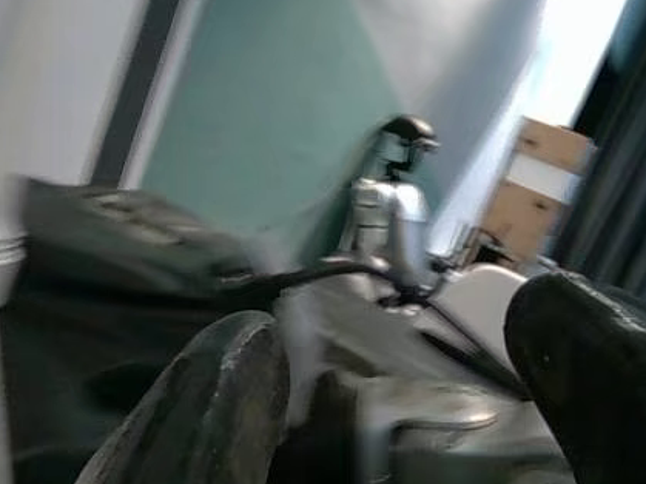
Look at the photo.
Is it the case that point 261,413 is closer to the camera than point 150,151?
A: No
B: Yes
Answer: B
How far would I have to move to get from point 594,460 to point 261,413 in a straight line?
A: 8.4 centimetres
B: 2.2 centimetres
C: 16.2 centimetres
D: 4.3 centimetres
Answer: D
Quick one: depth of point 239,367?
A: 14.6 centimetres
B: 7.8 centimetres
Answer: B
